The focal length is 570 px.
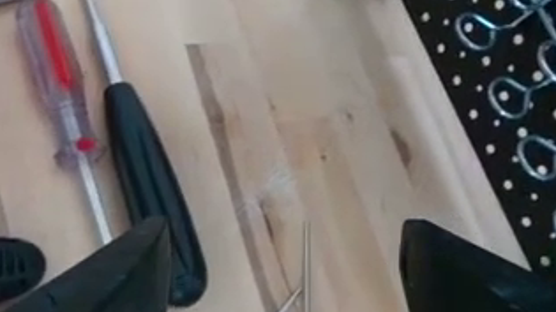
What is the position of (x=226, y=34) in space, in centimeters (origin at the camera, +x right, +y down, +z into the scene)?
(-3.3, -7.7, 35.9)

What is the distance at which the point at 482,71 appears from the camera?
375 mm

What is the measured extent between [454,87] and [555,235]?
11.3 centimetres

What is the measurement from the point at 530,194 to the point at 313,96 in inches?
5.75

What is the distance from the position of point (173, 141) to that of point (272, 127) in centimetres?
6.6

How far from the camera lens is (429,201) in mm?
385

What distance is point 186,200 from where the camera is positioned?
0.303 metres

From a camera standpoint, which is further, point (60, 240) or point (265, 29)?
point (265, 29)

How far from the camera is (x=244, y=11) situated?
373 mm

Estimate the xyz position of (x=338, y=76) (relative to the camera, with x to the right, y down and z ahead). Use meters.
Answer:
(0.040, -0.054, 0.390)

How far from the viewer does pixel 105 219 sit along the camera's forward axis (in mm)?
272

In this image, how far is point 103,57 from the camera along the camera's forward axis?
0.302 meters

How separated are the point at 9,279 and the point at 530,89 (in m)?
0.298

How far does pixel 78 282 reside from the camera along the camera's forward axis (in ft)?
0.244

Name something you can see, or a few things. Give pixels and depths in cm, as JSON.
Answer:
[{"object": "black-handled screwdriver", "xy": [149, 180], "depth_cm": 27.0}, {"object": "red-handled screwdriver", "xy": [57, 85], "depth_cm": 27.0}]

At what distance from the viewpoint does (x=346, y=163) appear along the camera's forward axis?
1.196ft

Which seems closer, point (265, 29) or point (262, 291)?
point (262, 291)

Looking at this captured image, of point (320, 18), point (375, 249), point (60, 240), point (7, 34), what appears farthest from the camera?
point (320, 18)
